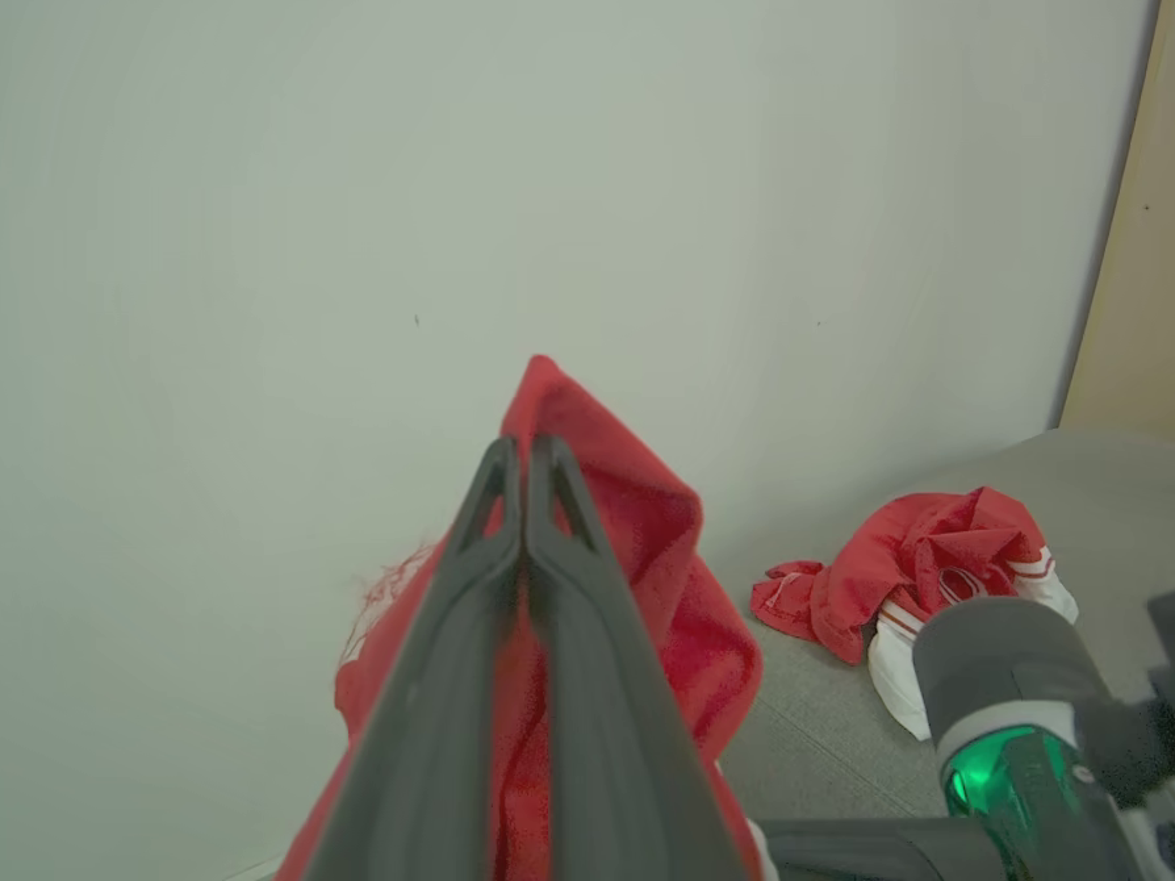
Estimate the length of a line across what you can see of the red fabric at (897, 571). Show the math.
True size ≈ 22.3 cm
Opposite edges: (773, 627), (1028, 514)
Size in pixels = √((1028 - 773)² + (627 - 514)²) = 279 px
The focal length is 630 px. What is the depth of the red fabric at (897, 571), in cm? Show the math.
Distance = focal length × true size / size in pixels = 630 × 22.3 / 279 = 50.4 cm
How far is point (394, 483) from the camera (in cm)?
58.4
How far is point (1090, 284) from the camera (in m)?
1.20
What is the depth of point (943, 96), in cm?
83.1
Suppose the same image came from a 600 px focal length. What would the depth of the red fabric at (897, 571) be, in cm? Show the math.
Distance = focal length × true size / size in pixels = 600 × 22.3 / 279 = 48.0 cm
